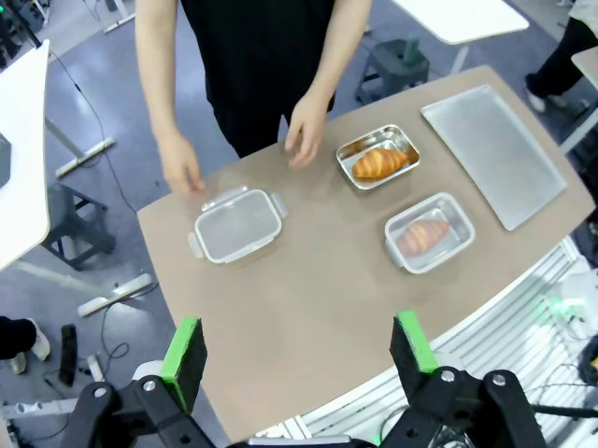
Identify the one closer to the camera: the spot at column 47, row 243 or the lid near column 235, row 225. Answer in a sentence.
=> The nearer one is the lid near column 235, row 225.
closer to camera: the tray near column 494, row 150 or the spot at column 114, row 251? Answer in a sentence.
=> The tray near column 494, row 150 sits closer.
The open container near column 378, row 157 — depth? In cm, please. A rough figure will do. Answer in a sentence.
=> The open container near column 378, row 157 sits about 77 centimeters away.
